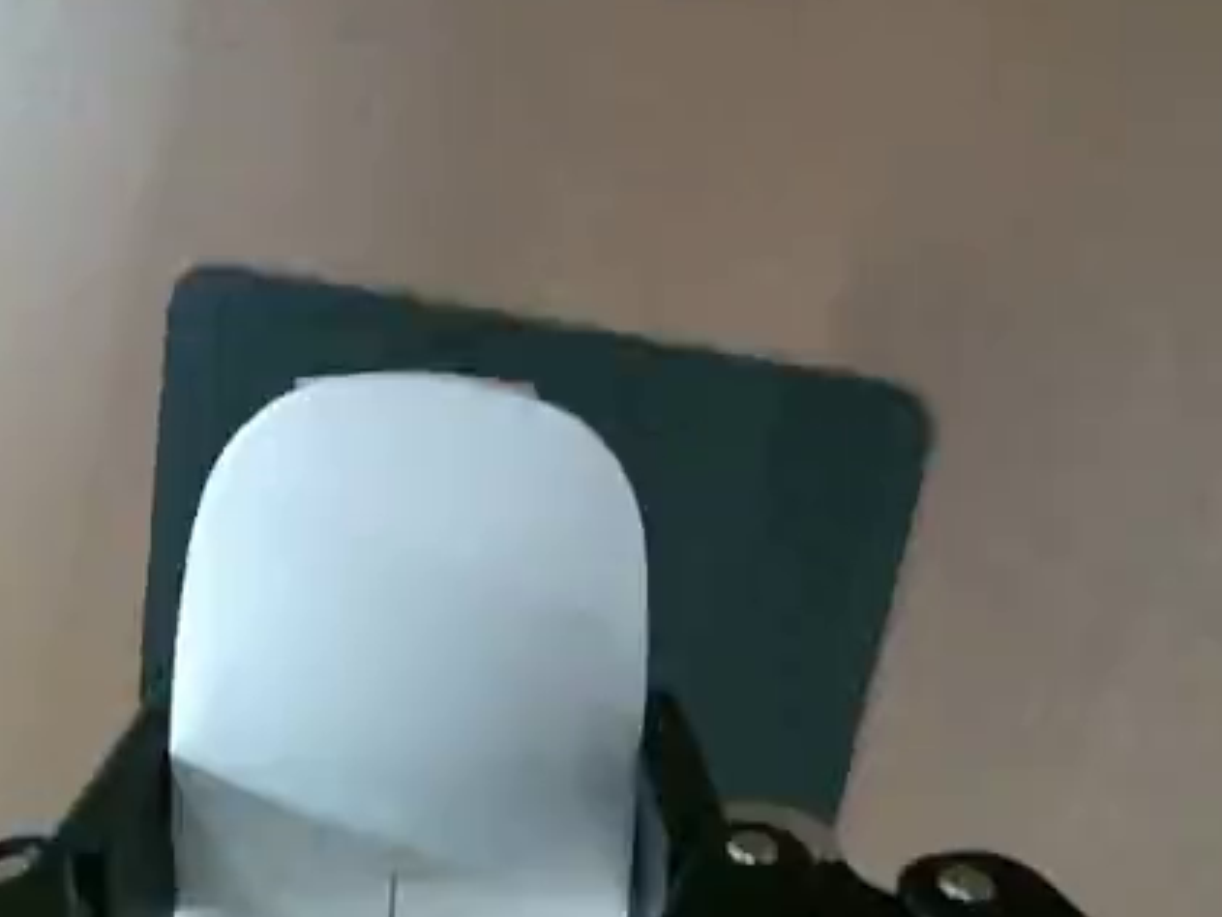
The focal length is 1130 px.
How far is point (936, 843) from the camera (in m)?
0.240
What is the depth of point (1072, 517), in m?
0.221
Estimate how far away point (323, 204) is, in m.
0.237
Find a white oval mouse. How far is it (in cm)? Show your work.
Pixel: (407, 657)
Edges: (172, 699), (642, 699)
Apparent size = 642 - 172 = 470 px
True size ~ 5.4 cm
Depth = focal length * true size / apparent size = 1130 * 5.4 / 470 = 13.0 cm
